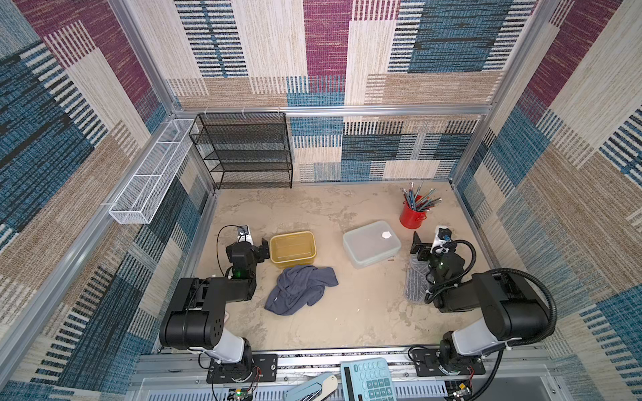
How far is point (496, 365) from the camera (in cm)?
73.0
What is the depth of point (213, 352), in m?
0.522
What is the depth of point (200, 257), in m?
0.998
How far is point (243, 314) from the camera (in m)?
0.855
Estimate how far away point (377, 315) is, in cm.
84.5
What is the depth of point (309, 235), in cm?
96.9
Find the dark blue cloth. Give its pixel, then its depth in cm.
(295, 287), 86.1 cm
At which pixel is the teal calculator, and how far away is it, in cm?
(360, 377), 71.5 cm
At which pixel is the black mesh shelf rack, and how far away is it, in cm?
(236, 150), 111.3 cm
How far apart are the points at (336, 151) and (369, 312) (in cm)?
67.6
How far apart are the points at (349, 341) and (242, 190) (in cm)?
80.7
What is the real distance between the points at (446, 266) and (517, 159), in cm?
48.4
